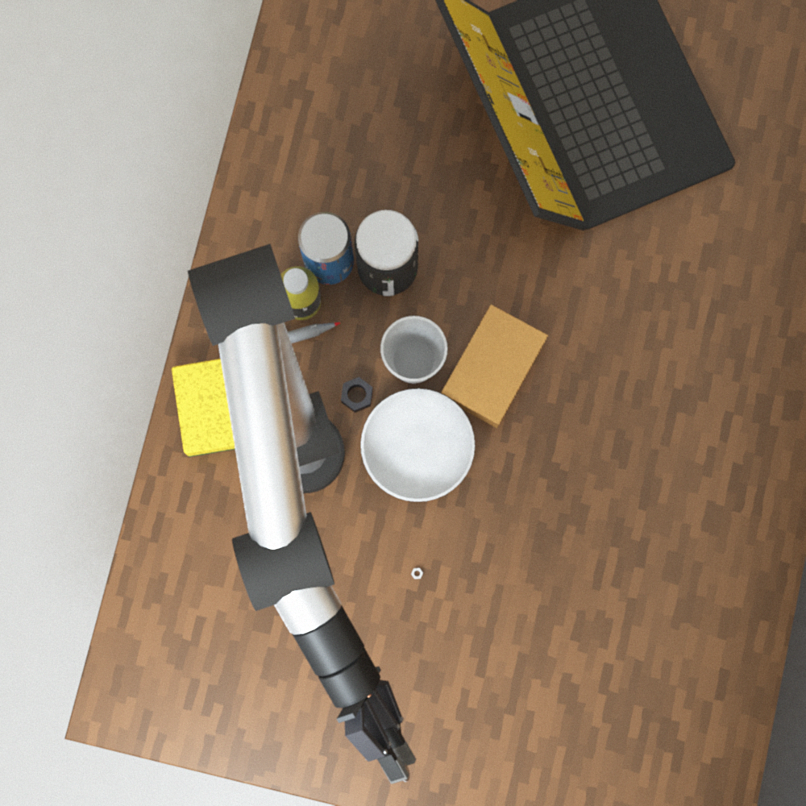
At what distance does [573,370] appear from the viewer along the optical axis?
2060 mm

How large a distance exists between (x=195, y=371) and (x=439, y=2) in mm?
557

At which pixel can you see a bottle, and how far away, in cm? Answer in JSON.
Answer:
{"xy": [302, 292], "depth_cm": 197.9}

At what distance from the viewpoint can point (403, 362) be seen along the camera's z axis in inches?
81.05

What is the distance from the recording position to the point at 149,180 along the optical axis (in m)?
2.81

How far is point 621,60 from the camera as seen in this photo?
2.12 meters

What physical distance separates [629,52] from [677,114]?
0.11 meters

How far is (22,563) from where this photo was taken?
269.9 cm

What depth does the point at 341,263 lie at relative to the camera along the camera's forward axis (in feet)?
6.55

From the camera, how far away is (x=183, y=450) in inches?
80.49

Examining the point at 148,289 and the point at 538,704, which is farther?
the point at 148,289

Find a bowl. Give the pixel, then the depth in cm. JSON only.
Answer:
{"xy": [417, 445], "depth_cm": 204.0}

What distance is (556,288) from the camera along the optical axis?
81.83 inches

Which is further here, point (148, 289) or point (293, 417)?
point (148, 289)

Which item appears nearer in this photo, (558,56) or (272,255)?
(272,255)

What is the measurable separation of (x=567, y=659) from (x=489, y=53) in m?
0.78

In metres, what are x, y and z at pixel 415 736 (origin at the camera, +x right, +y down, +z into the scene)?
(0.016, 0.420, 1.983)

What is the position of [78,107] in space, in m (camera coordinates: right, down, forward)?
(-0.585, -0.533, 2.836)

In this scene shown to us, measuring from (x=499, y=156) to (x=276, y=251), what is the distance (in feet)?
1.06
